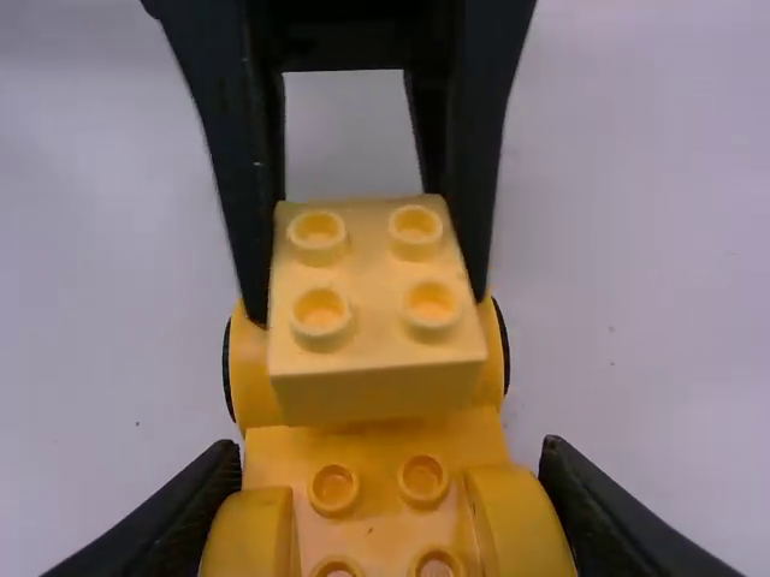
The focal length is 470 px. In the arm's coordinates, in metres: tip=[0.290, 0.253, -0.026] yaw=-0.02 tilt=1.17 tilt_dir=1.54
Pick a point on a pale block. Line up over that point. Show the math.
Pale block: pixel (375, 267)
Going straight down, the gripper lands at: (389, 467)
Error right in the picture ≈ -0.002 m
Error up in the picture ≈ 0.021 m
Picture right, in the arm's axes = (cos(yaw), sin(yaw)) = (cos(-0.02), sin(-0.02)) = (1.000, -0.020)
Picture up, in the arm's axes = (-sin(yaw), cos(yaw)) = (0.020, 1.000)
Move = error right × picture right + error up × picture up = -0.002 × (1.000, -0.020) + 0.021 × (0.020, 1.000) = (-0.002, 0.021) m
New position = tip + move = (0.290, 0.253) + (-0.002, 0.021) = (0.288, 0.274) m
Distance to move = √((-0.002)² + 0.021²) = 0.021 m
Already lined up (within 0.02 m)? 0.021 ≥ 0.02, so no
